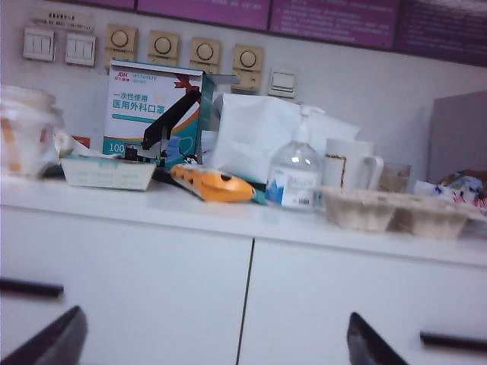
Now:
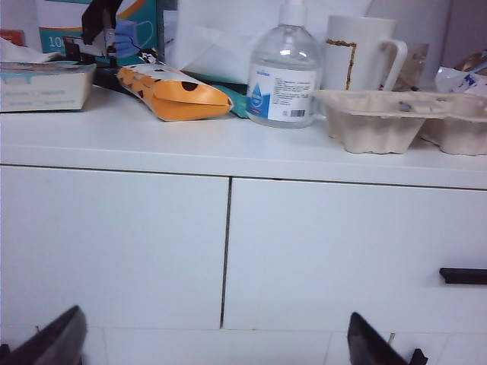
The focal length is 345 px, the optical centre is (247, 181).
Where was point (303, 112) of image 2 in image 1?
[308, 201]
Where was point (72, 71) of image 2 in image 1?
[143, 163]
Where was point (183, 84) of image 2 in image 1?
[221, 176]
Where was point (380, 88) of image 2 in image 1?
[366, 189]
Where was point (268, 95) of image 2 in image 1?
[282, 187]
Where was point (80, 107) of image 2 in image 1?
[145, 188]
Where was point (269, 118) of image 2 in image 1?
[283, 203]
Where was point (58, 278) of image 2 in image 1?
[110, 315]
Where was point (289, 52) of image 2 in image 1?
[298, 158]
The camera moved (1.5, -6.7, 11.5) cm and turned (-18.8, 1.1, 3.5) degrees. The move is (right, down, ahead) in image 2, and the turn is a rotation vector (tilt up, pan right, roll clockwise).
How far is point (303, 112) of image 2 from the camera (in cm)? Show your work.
In image 1: (308, 201)
Lens distortion: small
Without the rotation = (308, 201) rotated by (18.8, -1.1, -3.5) degrees = (301, 82)
Disparity in y = 82 - 112 = -30 px
Pixels from centre = 82 - 181 = -99 px
Depth = (focal length · move down - pixels from centre · move ahead) / disparity = (345 · (-6.7) - (-99) · 11.5) / (-30) = (-2311.5 - (-1138.5)) / (-30) = -1173 / (-30) = 39.1 cm
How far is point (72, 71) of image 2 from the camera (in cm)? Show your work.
In image 1: (143, 163)
Lens distortion: small
Without the rotation = (143, 163) rotated by (18.8, -1.1, -3.5) degrees = (123, 50)
Disparity in x = 123 - 72 = 51 px
Pixels from centre = 123 - 247 = -124 px
Depth = (focal length · move right - pixels from centre · move ahead) / disparity = (345 · 1.5 - (-124) · 11.5) / 51 = (517.5 - (-1426)) / 51 = 1943.5 / 51 = 38.1 cm
